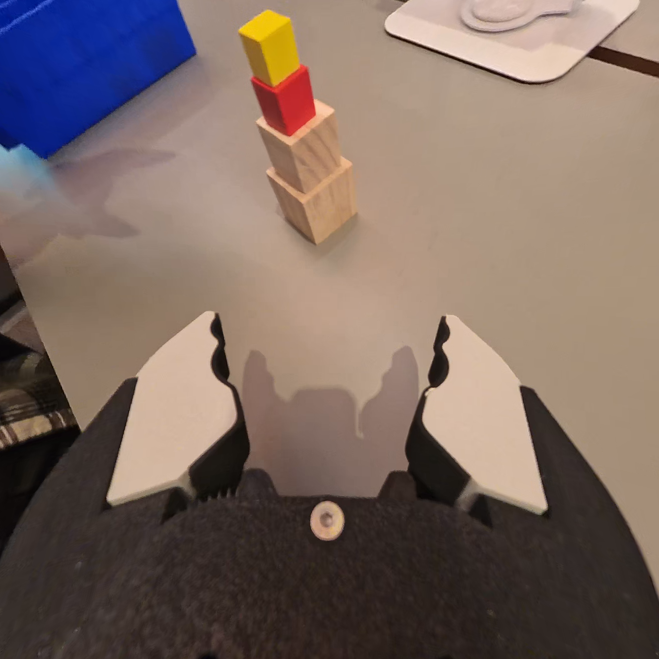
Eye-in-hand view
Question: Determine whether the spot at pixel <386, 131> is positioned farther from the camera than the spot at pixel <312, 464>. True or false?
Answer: True.

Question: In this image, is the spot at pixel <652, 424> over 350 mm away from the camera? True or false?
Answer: False.

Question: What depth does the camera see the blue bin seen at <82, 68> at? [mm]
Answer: 341 mm.

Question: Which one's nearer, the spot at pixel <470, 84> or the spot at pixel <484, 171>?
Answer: The spot at pixel <484, 171>.

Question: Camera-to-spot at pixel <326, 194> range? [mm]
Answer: 215 mm.

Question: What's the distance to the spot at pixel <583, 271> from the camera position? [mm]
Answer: 203 mm.

